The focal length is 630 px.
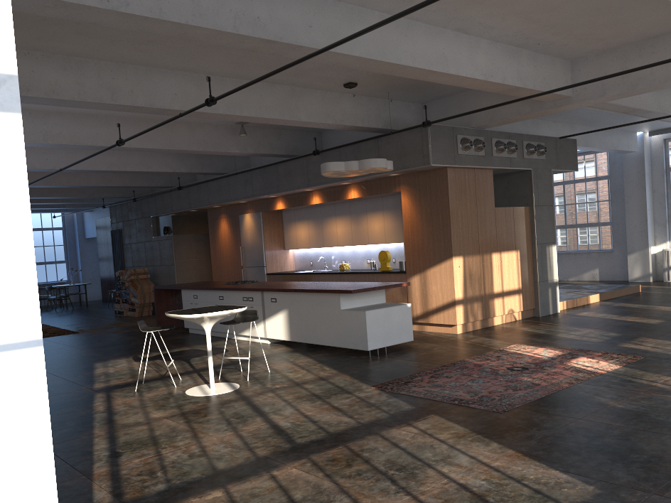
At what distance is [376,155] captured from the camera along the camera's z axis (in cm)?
1061

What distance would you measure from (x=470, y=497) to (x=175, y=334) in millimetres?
9866

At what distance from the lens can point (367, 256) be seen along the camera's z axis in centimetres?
1286

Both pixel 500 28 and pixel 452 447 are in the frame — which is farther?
pixel 500 28

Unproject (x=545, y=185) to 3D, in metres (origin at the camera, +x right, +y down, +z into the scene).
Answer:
(3.92, -1.23, 11.62)

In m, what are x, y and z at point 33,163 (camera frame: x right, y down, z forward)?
(-5.86, -1.71, 12.61)

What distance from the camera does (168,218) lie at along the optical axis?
17263mm

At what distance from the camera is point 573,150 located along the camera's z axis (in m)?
12.3

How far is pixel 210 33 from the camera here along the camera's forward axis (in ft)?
17.9

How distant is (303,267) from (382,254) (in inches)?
126

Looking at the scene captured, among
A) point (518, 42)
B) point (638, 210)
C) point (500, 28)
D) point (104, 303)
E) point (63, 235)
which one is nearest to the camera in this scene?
point (500, 28)

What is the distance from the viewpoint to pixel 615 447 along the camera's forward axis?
4.42 meters

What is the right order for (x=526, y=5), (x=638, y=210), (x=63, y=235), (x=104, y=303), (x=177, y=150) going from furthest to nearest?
(x=63, y=235), (x=104, y=303), (x=638, y=210), (x=177, y=150), (x=526, y=5)

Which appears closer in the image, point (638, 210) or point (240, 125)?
point (240, 125)

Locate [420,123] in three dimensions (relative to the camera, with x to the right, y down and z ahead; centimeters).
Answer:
(150, -226, 1110)

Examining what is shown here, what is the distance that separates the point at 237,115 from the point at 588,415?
19.7 feet

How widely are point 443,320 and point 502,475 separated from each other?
625cm

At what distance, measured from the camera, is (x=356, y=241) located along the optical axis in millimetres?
12725

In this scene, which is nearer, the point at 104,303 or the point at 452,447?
the point at 452,447

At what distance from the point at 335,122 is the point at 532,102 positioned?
3.00m

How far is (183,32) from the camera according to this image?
5.40 metres

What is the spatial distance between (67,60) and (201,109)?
1682 mm

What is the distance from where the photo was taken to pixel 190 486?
4.39m
